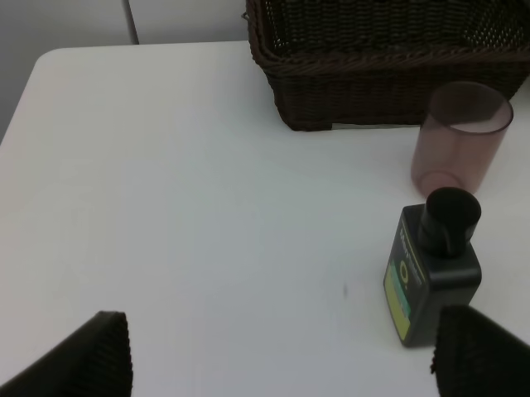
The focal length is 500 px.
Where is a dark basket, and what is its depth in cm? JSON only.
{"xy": [373, 67], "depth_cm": 46.0}
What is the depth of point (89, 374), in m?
0.092
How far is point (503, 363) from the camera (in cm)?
8.9
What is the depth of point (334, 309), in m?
0.409
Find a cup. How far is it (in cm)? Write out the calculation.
Pixel: (460, 136)
Edges: (420, 129), (494, 154)
Apparent span = sqrt((494 - 420)^2 + (154 - 129)^2) = 78 px
Real span ≈ 6.4 cm
Distance = focal length * real span / apparent span = 500 * 6.4 / 78 = 41.0 cm
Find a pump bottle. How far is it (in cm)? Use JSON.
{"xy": [432, 277], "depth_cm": 31.4}
